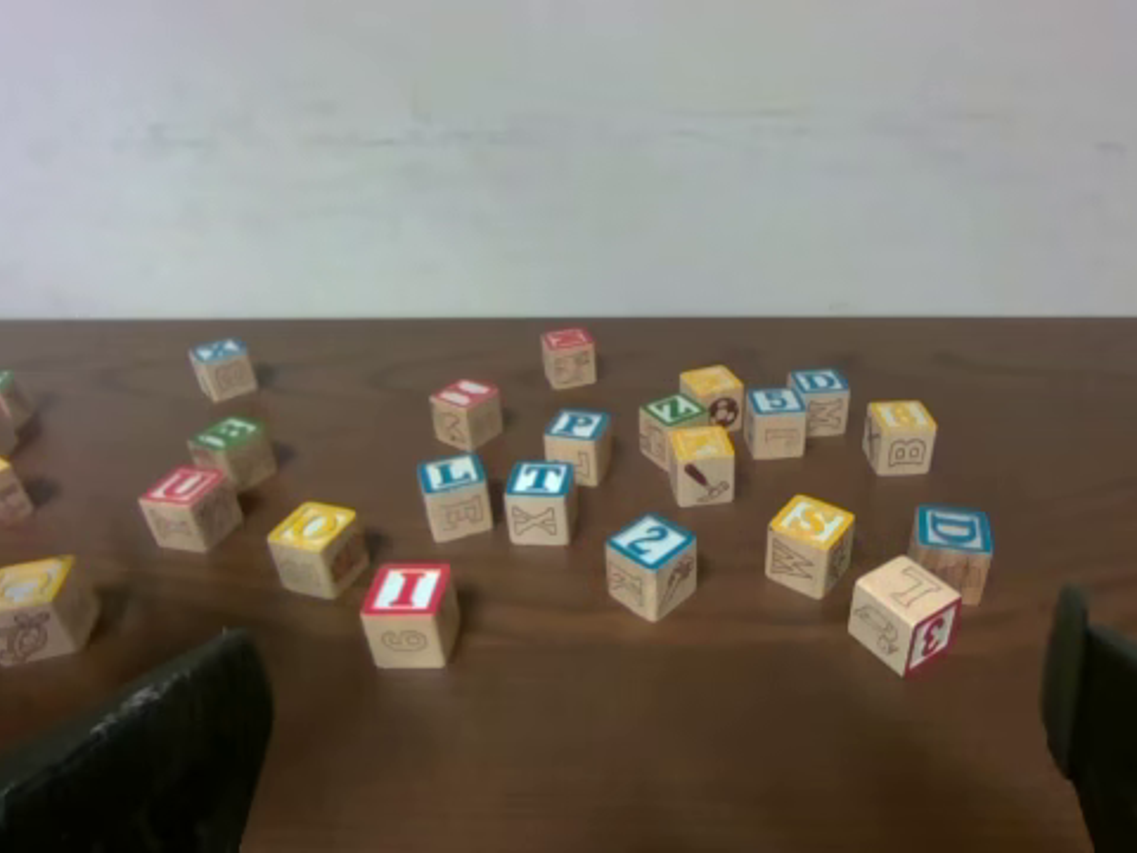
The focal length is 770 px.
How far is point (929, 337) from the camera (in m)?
0.59
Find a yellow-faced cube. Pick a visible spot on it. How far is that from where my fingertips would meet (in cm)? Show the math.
Where the fingertips would meet: at (648, 704), depth ~ 9.5 cm
Yellow-faced cube: at (34, 612), depth ~ 31.0 cm
Ahead = object depth - fingertip depth = 31.0 - 9.5 = 21.5 cm
Right of the fingertips ~ -25.1 cm
Down from the fingertips ~ 4.3 cm
Total distance = sqrt(ahead**2 + right**2 + down**2) = sqrt(21.5**2 + (-25.1)**2 + 4.3**2) = 33.3 cm
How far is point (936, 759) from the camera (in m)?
0.28
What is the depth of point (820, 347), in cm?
57.7
